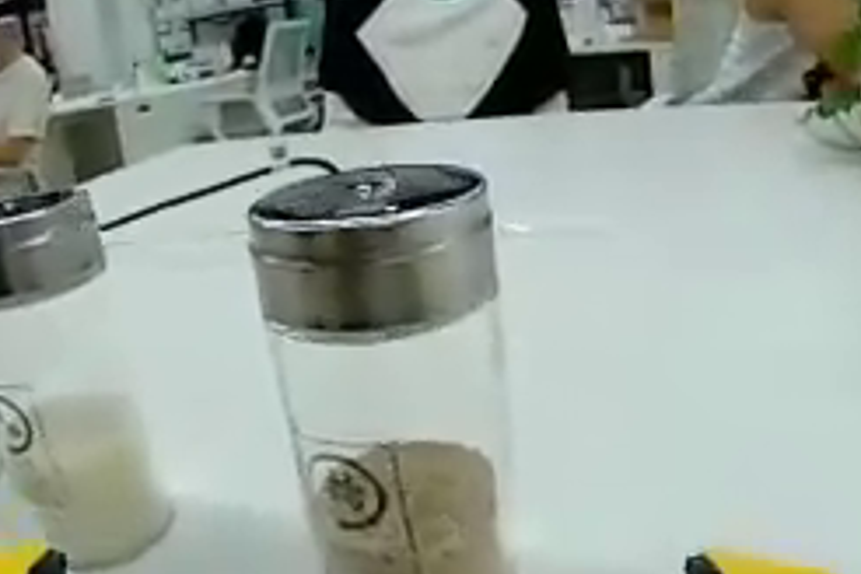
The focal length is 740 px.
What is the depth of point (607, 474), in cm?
24.0
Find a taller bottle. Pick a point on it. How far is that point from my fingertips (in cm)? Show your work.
Where the fingertips would meet: at (433, 535), depth ≈ 12.8 cm
Taller bottle: at (390, 407), depth ≈ 15.2 cm
Ahead = object depth − fingertip depth = 15.2 − 12.8 = 2.4 cm
Right of the fingertips ≈ -0.8 cm
Down from the fingertips ≈ -1.9 cm
Distance = √(ahead² + right² + down²) = √(2.4² + (-0.8)² + (-1.9)²) = 3.2 cm
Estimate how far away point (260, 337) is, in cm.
41.0
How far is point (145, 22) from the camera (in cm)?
580.6
